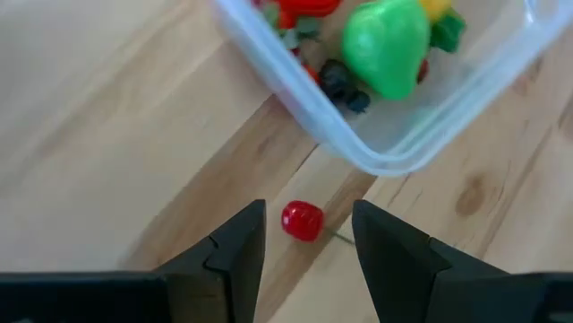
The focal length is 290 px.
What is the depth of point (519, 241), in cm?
21.8
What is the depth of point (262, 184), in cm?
17.7
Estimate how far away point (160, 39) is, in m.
0.176
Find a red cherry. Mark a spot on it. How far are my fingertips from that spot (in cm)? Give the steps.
Where the fingertips would meet: at (315, 215), depth ≈ 11.0 cm
Red cherry: at (303, 215), depth ≈ 16.1 cm
Forward = object depth - fingertip depth = 16.1 - 11.0 = 5.1 cm
Right of the fingertips ≈ -0.2 cm
Down from the fingertips ≈ 0.9 cm
Total distance = √(forward² + right² + down²) = √(5.1² + (-0.2)² + 0.9²) = 5.2 cm
